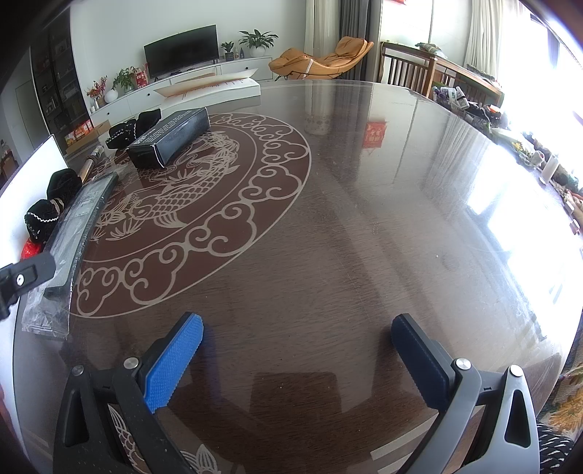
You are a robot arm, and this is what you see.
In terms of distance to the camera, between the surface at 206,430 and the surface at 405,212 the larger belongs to the surface at 405,212.
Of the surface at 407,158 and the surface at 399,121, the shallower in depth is the surface at 407,158.
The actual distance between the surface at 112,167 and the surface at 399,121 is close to 17.3 inches.
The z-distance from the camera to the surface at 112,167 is 8.9 inches.
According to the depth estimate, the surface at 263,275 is 5.1 inches from the camera.
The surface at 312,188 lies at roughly 7.0 inches from the camera.
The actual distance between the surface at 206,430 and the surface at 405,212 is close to 7.8 inches.
